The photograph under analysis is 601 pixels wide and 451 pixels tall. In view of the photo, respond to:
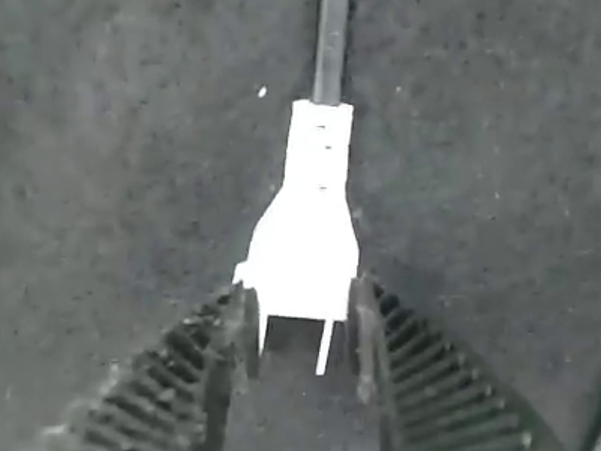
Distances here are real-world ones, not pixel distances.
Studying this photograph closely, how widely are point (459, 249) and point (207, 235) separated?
47 mm

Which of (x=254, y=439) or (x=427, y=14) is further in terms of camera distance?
(x=254, y=439)

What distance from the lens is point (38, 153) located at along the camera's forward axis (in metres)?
0.120

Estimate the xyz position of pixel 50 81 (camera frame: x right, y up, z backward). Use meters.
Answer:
(-0.042, 0.024, -0.114)

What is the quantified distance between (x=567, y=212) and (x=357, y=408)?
2.33 inches

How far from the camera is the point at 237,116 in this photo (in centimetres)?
11.6

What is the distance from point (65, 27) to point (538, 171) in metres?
0.083

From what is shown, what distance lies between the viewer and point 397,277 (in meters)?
0.130

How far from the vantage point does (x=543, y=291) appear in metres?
0.131

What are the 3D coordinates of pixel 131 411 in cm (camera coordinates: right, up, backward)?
(-2.3, -2.5, -9.4)

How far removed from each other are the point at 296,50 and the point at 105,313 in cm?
6.4

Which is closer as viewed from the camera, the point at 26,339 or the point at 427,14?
the point at 427,14

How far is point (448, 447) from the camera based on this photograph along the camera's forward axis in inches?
3.44

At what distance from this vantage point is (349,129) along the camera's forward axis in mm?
116

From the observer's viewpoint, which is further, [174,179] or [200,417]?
[174,179]

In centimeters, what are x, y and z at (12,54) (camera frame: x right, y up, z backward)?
(-4.7, 2.8, -11.2)

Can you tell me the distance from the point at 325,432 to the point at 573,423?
0.173ft

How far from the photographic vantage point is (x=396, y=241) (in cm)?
12.6

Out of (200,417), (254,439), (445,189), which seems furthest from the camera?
(254,439)

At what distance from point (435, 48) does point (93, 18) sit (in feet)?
0.181

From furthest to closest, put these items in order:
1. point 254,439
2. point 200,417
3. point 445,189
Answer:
point 254,439 → point 445,189 → point 200,417

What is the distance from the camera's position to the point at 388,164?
119 mm

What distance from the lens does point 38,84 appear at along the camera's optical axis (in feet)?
0.375
